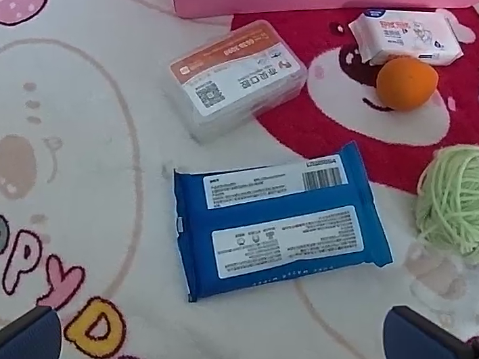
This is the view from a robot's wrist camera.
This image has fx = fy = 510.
Facing the same way as the lens, would the orange ball be off to your right or left? Answer: right
In a left-to-right mirrored copy of this picture, which half holds the orange ball: left or right? Answer: left
